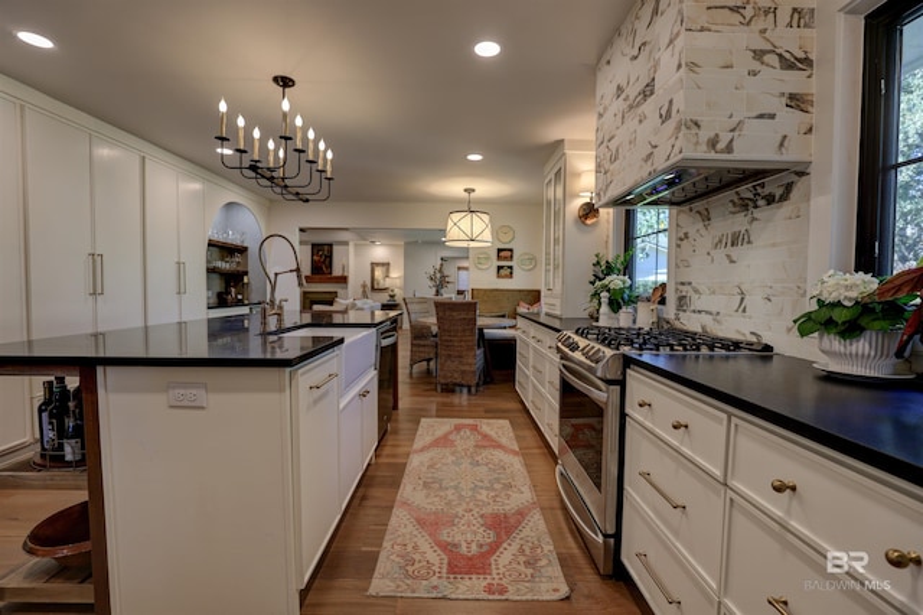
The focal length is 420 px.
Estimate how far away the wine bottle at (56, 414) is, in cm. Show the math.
Edges: (58, 376), (52, 452)
True size ≈ 26.4 cm
Size in the image = sqrt((58 - 52)^2 + (452 - 376)^2) = 76 px
Depth = focal length * true size / size in the image = 420 * 26.4 / 76 = 145.9 cm
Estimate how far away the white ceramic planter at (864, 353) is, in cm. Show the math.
Edges: (817, 346), (897, 346)
True size ≈ 22.7 cm
Size in the image = 897 - 817 = 80 px
Depth = focal length * true size / size in the image = 420 * 22.7 / 80 = 119.2 cm
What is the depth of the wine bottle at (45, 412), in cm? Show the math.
Edges: (44, 380), (45, 452)
True size ≈ 24.6 cm
Size in the image = sqrt((45 - 44)^2 + (452 - 380)^2) = 72 px
Depth = focal length * true size / size in the image = 420 * 24.6 / 72 = 143.5 cm
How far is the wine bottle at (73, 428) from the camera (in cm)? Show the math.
Edges: (73, 393), (77, 464)
True size ≈ 24.8 cm
Size in the image = sqrt((77 - 73)^2 + (464 - 393)^2) = 71 px
Depth = focal length * true size / size in the image = 420 * 24.8 / 71 = 146.7 cm
